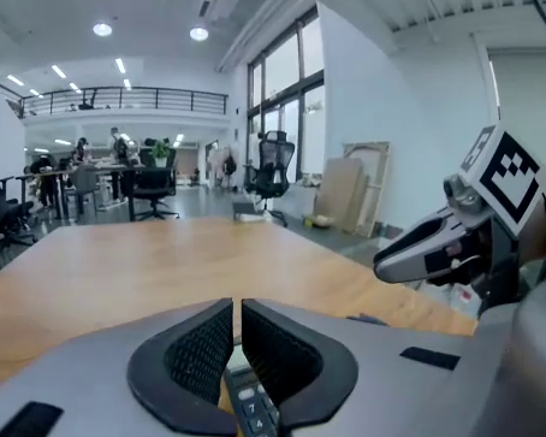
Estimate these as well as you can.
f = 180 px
Question: Distance of point [314, 60] from the lens?
A. 534 cm B. 190 cm C. 319 cm D. 113 cm
Answer: C.

Question: Need to know the nearer one: point [357, 230] or point [217, 66].
A. point [357, 230] B. point [217, 66]
Answer: A.

Question: Find the depth of point [203, 230].
A. 70 cm B. 15 cm C. 42 cm D. 26 cm
Answer: A.

Question: how far away is point [203, 117] from the camera in this shot
A. 543 cm B. 1187 cm C. 803 cm
Answer: A.

Question: Depth estimate for point [344, 187], please.
A. 156 cm B. 263 cm
Answer: B.

Question: Say the depth of point [147, 75].
A. 412 cm B. 3236 cm C. 818 cm D. 1627 cm
Answer: A.

Question: In three-dimensional space, how far apart are point [217, 66] and point [344, 187]?
A. 1038 cm B. 627 cm C. 379 cm D. 229 cm
Answer: B.

